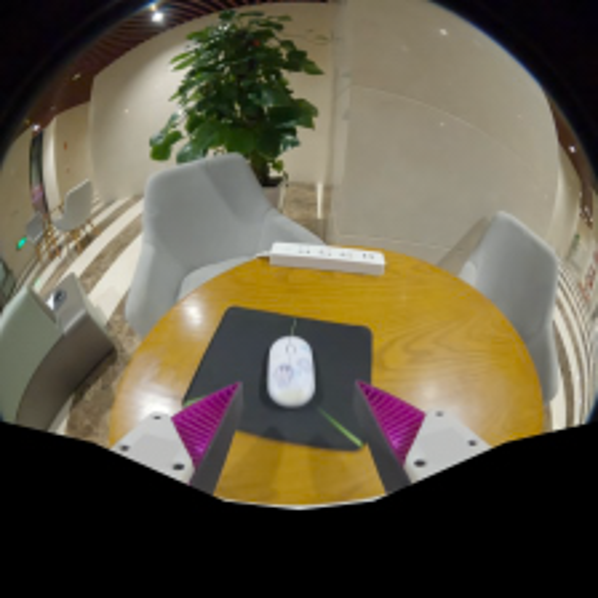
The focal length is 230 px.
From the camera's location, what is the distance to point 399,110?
0.546m

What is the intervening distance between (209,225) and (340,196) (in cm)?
56.3

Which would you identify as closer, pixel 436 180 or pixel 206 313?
pixel 206 313

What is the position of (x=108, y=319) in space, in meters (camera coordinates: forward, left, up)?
(1.276, 1.411, -0.154)

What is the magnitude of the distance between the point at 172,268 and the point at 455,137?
4.109 feet

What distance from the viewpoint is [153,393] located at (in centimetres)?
26.9

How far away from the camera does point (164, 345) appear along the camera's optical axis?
1.080 feet

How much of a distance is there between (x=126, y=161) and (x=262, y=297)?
4483mm

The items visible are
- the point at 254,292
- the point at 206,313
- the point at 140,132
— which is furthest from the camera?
the point at 140,132

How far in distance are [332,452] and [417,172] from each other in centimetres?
91.5

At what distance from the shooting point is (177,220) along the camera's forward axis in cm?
84.2

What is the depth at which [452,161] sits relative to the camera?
64.4 cm

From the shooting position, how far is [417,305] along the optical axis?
1.339 feet

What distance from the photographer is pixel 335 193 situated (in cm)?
102.1

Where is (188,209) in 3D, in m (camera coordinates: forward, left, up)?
(0.853, 0.467, 0.372)

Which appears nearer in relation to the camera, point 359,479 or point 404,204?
point 359,479

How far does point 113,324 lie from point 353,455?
1.724 meters

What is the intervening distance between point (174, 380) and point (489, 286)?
1.137 meters

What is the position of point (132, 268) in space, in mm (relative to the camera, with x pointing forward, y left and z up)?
(1689, 1502, 268)

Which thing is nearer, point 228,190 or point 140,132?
point 228,190

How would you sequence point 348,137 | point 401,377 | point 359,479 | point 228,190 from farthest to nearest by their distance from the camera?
point 228,190
point 348,137
point 401,377
point 359,479

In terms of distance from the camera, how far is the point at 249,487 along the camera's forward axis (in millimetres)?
198

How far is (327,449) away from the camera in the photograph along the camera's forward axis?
23.6 centimetres
